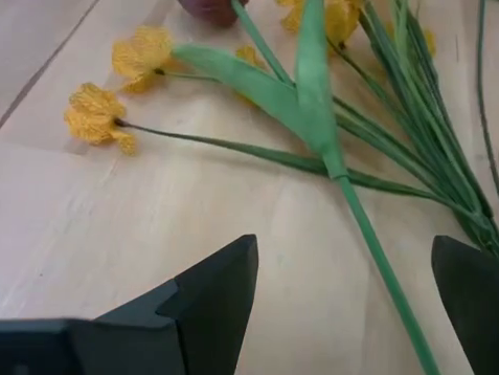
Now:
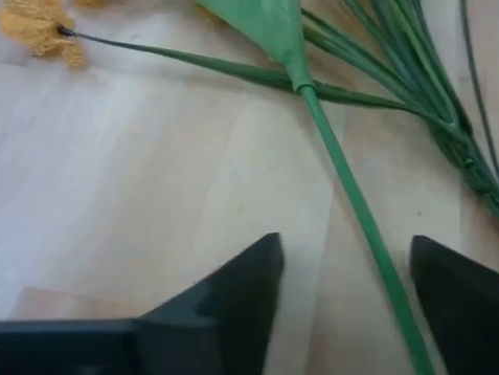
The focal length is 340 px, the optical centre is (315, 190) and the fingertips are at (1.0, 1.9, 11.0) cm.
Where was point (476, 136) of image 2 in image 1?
[495, 218]
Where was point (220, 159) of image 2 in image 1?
[265, 241]
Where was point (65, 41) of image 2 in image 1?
[123, 134]
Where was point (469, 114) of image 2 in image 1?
[488, 198]
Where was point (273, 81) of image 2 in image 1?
[307, 168]
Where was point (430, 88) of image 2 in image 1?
[453, 175]
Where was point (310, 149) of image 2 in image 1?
[344, 233]
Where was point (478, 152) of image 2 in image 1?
[498, 234]
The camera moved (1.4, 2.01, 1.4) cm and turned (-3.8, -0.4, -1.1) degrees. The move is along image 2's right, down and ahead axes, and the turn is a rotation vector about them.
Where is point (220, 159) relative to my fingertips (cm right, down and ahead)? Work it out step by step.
Same point in image 1: (265, 241)
Lens distortion: small
Without the rotation = (265, 241) rotated by (3.8, 0.4, 1.1) degrees = (267, 217)
Disparity in y = 217 - 159 = 58 px
Pixels from centre = 217 - 190 = 27 px
Depth = (focal length · move down - pixels from centre · move ahead) / disparity = (340 · 2.01 - 27 · 1.4) / 58 = (683.4 - 37.8) / 58 = 645.6 / 58 = 11.1 cm
Right of the camera = (x - centre x) · depth / focal length = (220 - 315) · 11.1 / 340 = -3.1 cm
Down from the camera = (y - centre y) · depth / focal length = (159 - 190) · 11.1 / 340 = -1.0 cm
Offset = (right, down, depth) - fingertips = (-3.1, -1.0, 11.1) - (1.0, 1.9, 11.0) = (-4.1, -2.9, 0.1) cm
If I closed now, would that point be between the fingertips? no
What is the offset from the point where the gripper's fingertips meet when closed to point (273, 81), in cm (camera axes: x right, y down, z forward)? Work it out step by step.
Same point in image 1: (307, 168)
Lens distortion: small
Without the rotation = (307, 168) rotated by (3.8, 0.4, 1.1) degrees = (310, 145)
Disparity in y = 145 - 81 = 64 px
Pixels from centre = 145 - 190 = -45 px
Depth = (focal length · move down - pixels from centre · move ahead) / disparity = (340 · 2.01 - (-45) · 1.4) / 64 = (683.4 - (-63)) / 64 = 746.4 / 64 = 11.7 cm
Right of the camera = (x - centre x) · depth / focal length = (273 - 315) · 11.7 / 340 = -1.4 cm
Down from the camera = (y - centre y) · depth / focal length = (81 - 190) · 11.7 / 340 = -3.8 cm
Offset = (right, down, depth) - fingertips = (-1.4, -3.8, 11.7) - (1.0, 1.9, 11.0) = (-2.4, -5.7, 0.7) cm
If I closed now, would that point be between the fingertips? no
